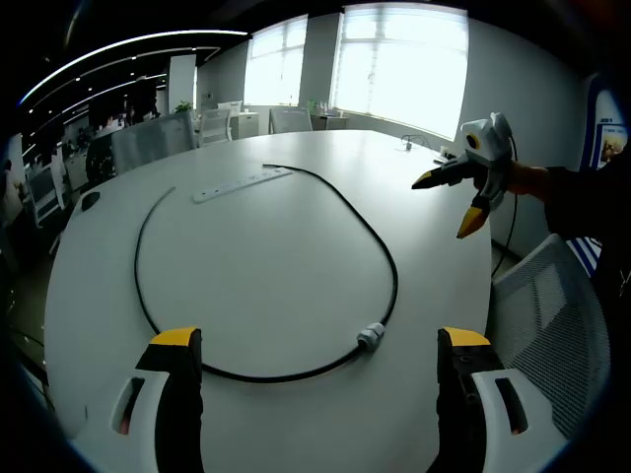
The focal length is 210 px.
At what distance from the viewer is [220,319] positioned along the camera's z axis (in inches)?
8.14

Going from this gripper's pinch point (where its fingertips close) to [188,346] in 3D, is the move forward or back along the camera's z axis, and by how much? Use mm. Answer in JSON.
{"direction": "back", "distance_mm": 42}

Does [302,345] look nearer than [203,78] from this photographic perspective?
Yes

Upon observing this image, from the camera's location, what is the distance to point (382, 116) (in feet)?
7.416

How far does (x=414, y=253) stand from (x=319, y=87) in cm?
322.8

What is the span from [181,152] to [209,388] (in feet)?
3.360

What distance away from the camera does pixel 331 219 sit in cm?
40.0

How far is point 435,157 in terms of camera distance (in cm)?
124.9

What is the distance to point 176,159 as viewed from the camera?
0.693 m

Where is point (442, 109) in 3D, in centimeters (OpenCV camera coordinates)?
(138.4, -143.3, 169.5)

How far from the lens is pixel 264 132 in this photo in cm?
362.0

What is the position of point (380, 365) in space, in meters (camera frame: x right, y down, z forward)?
(0.065, 0.133, 0.183)

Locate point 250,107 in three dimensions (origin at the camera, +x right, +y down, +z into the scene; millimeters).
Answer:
(-1505, -2927, 3852)

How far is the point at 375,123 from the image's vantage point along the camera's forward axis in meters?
2.328

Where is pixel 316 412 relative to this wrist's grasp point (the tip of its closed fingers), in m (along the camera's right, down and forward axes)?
(-0.004, 0.099, 0.025)

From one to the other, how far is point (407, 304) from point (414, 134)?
2.448m

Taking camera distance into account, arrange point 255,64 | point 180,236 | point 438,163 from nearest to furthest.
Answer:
point 180,236 < point 438,163 < point 255,64

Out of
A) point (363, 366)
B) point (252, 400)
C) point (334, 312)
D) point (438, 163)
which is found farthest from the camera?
point (438, 163)

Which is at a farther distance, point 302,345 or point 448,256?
point 448,256

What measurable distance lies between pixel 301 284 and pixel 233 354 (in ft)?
0.409

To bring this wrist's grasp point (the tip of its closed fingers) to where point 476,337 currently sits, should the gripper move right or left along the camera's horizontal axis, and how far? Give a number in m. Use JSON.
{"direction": "right", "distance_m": 0.080}

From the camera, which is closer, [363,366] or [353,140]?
[363,366]

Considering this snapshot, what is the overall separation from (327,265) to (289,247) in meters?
0.067

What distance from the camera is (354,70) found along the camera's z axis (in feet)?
7.085

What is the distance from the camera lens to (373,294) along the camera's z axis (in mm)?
262

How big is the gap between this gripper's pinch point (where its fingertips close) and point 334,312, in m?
0.125

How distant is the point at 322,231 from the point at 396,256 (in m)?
0.135
